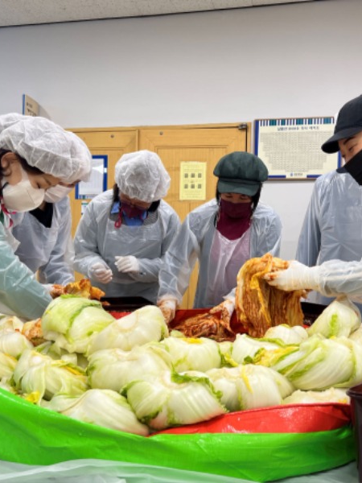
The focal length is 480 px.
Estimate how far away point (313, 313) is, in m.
1.967
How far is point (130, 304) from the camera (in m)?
2.422
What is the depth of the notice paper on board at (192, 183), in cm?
459.0
